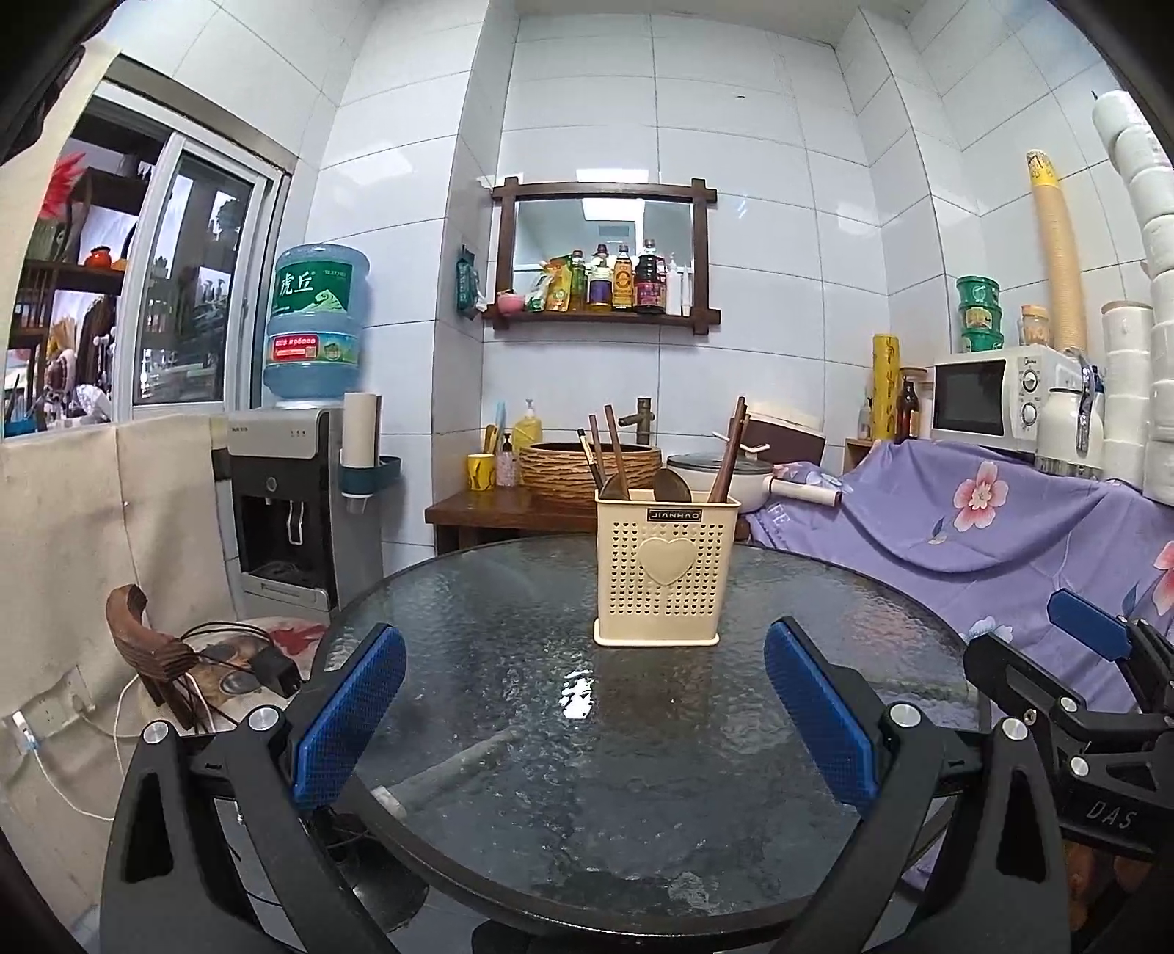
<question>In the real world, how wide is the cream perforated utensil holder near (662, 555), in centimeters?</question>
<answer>13.1</answer>
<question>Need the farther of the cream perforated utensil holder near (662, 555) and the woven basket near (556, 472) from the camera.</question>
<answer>woven basket</answer>
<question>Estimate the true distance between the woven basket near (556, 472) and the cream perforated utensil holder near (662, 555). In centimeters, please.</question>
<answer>67.8</answer>
